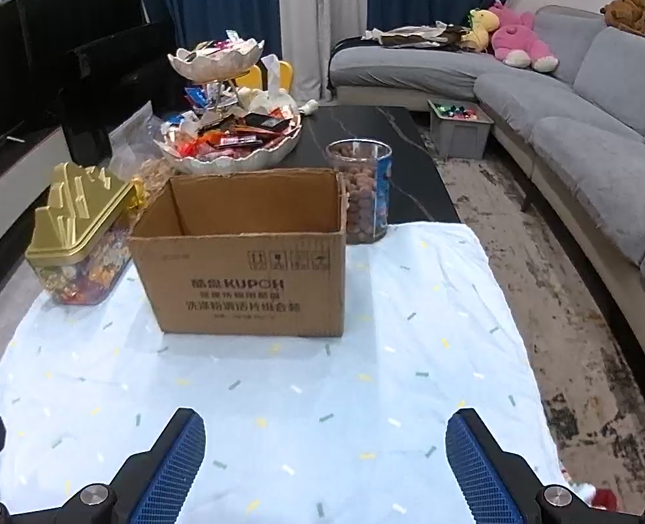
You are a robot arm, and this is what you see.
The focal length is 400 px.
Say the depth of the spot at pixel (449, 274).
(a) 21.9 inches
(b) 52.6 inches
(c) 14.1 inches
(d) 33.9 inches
a
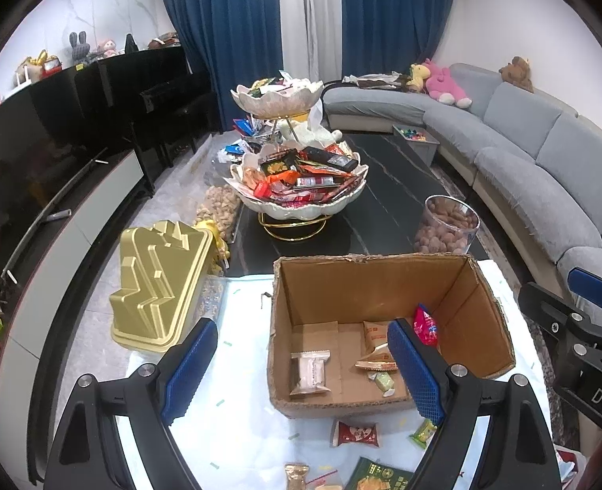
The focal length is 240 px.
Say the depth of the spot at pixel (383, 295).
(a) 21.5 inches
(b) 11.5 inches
b
